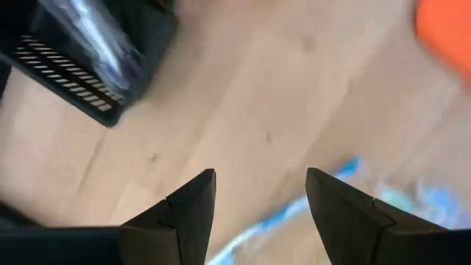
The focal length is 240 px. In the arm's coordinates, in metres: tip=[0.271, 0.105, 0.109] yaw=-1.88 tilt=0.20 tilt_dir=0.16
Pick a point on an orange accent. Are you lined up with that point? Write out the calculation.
Orange accent: pixel (444, 15)
Going straight down, the gripper lands at: (260, 135)
Gap right in the picture ~ 0.140 m
Gap up in the picture ~ 0.096 m
Picture right, in the arm's axes = (cos(yaw), sin(yaw)) = (cos(-1.88), sin(-1.88)) = (-0.304, -0.953)
Picture up, in the arm's axes = (-sin(yaw), cos(yaw)) = (0.953, -0.304)
Move = gap right * picture right + gap up * picture up = 0.140 * (-0.304, -0.953) + 0.096 * (0.953, -0.304) = (0.049, -0.163) m
Target = tip + move = (0.271, 0.105) + (0.049, -0.163) = (0.320, -0.058) m
Length of the move = sqrt(0.049**2 + (-0.163)**2) = 0.170 m
Lined up (within 0.02 m)? 0.170 >= 0.02, so no
